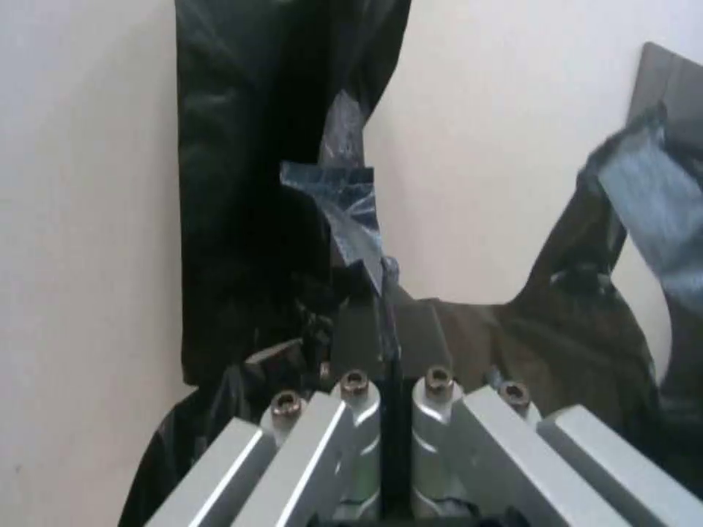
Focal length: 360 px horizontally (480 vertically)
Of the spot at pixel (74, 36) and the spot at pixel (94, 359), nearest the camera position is the spot at pixel (74, 36).
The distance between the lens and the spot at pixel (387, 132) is 40.4 centimetres.
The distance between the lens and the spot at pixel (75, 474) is 34.7 centimetres.
